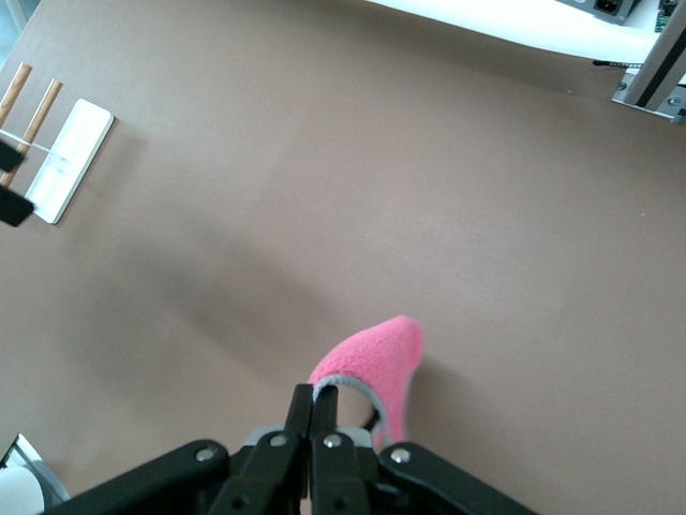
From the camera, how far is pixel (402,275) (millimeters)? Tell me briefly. About 563 mm.
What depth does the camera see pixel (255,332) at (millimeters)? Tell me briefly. Approximately 615 mm.
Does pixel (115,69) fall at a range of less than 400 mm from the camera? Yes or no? no
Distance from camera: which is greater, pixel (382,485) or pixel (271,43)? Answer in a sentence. My answer is pixel (271,43).
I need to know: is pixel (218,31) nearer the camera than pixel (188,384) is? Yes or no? no
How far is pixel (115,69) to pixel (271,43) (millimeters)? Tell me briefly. approx 358 mm
